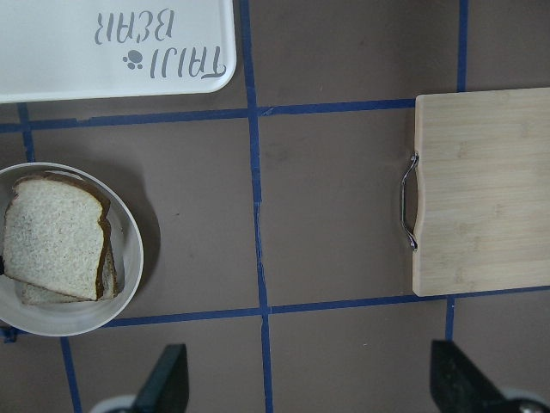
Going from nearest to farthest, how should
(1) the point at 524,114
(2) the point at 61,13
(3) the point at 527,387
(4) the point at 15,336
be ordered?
(2) the point at 61,13 < (1) the point at 524,114 < (4) the point at 15,336 < (3) the point at 527,387

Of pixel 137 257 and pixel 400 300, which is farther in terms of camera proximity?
pixel 400 300

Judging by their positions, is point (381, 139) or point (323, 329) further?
point (323, 329)

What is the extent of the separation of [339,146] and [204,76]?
0.17 meters

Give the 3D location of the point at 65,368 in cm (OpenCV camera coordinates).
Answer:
(-26.2, 20.1, 49.4)

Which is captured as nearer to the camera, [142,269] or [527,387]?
[142,269]

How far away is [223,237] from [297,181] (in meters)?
0.11

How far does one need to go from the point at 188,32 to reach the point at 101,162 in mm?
169

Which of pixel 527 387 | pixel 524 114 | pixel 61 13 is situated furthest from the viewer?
pixel 527 387

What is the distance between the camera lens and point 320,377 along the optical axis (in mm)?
518

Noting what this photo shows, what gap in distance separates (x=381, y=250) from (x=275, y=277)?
0.13 m

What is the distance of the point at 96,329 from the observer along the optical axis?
1.592 feet

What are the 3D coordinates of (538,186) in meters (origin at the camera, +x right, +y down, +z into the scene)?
(0.304, -0.024, 0.463)

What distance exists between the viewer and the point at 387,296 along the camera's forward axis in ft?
1.63

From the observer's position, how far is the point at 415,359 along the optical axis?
0.52m

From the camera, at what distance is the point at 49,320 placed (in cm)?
46.2

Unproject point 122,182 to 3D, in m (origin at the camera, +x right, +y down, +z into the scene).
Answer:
(-0.173, -0.027, 0.449)

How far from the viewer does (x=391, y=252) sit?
48.6 centimetres

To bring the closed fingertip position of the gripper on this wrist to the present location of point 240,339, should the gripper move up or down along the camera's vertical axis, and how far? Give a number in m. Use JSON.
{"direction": "down", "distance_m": 0.108}

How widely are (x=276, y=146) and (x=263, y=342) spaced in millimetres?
244

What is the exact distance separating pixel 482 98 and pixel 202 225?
344mm

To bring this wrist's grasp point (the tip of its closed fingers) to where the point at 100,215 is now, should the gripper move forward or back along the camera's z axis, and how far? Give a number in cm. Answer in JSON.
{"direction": "forward", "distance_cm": 24.7}

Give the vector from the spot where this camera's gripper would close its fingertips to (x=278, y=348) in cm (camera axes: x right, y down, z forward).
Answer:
(-0.9, 12.2, 34.5)

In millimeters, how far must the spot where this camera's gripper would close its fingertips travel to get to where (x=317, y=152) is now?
319

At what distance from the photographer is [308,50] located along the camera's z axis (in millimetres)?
430

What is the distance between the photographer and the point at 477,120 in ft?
1.45

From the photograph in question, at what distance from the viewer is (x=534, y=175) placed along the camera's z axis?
0.46 m
